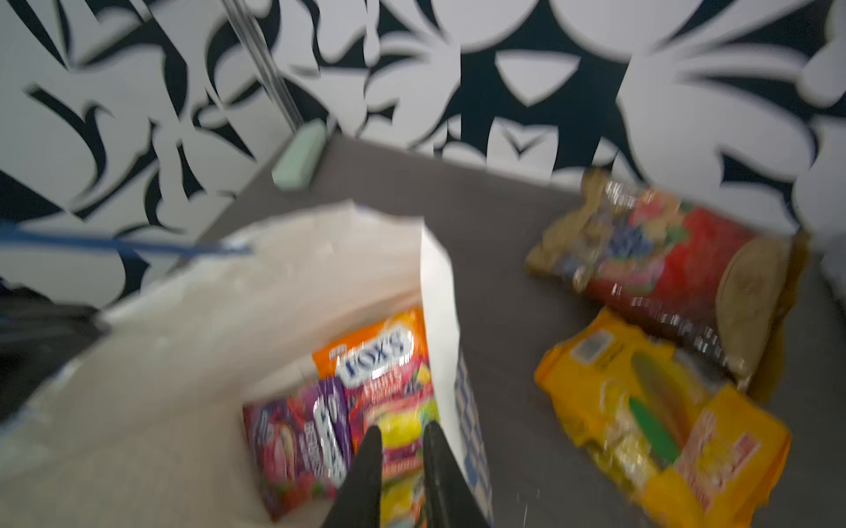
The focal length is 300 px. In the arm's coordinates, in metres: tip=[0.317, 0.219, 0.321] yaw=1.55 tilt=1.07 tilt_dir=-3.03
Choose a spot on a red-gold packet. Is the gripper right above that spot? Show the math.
Red-gold packet: at (663, 261)
Going straight down, the gripper lands at: (463, 465)
Error right in the picture ≈ 0.254 m
Error up in the picture ≈ 0.181 m
Picture right, in the arm's axes = (cos(yaw), sin(yaw)) = (cos(1.55), sin(1.55)) = (0.021, 1.000)
Picture up, in the arm's axes = (-sin(yaw), cos(yaw)) = (-1.000, 0.021)
Move = error right × picture right + error up × picture up = 0.254 × (0.021, 1.000) + 0.181 × (-1.000, 0.021) = (-0.176, 0.258) m
New position = tip + move = (0.317, 0.219) + (-0.176, 0.258) = (0.141, 0.477) m
Length of the move = √((-0.176)² + 0.258²) = 0.312 m
Lined up (within 0.02 m)? 0.312 ≥ 0.02, so no
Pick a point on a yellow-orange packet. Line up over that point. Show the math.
Yellow-orange packet: at (663, 425)
Going straight down, the gripper lands at: (463, 465)
Error right in the picture ≈ 0.192 m
Error up in the picture ≈ 0.026 m
Picture right, in the arm's axes = (cos(yaw), sin(yaw)) = (cos(1.55), sin(1.55)) = (0.021, 1.000)
Picture up, in the arm's axes = (-sin(yaw), cos(yaw)) = (-1.000, 0.021)
Move = error right × picture right + error up × picture up = 0.192 × (0.021, 1.000) + 0.026 × (-1.000, 0.021) = (-0.022, 0.193) m
New position = tip + move = (0.317, 0.219) + (-0.022, 0.193) = (0.295, 0.412) m
Length of the move = √((-0.022)² + 0.193²) = 0.194 m
Already lined up (within 0.02 m)? 0.194 ≥ 0.02, so no
